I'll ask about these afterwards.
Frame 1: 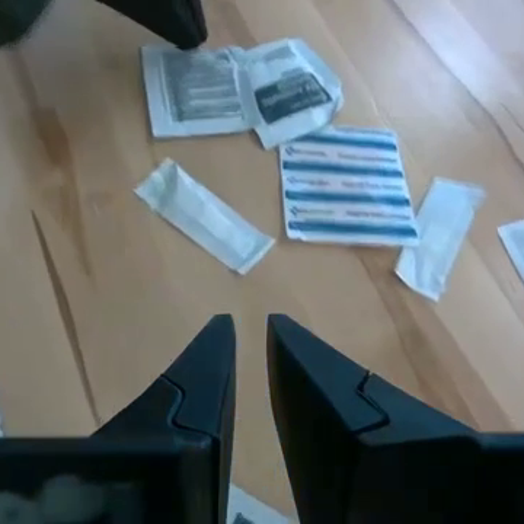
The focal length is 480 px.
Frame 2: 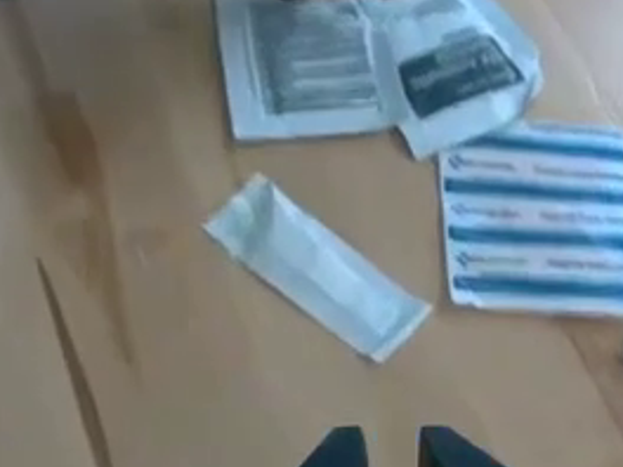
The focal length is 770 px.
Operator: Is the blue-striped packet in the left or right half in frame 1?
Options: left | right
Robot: right
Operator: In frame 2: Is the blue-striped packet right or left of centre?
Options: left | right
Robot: right
